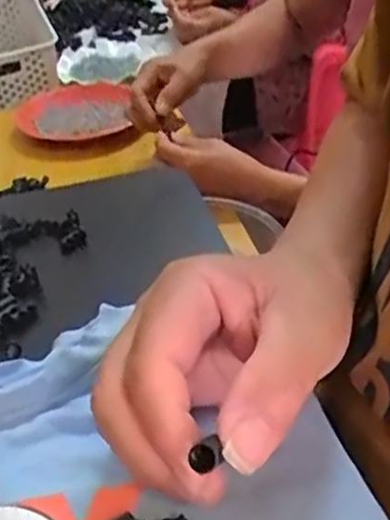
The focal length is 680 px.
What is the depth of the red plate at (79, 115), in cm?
105.5
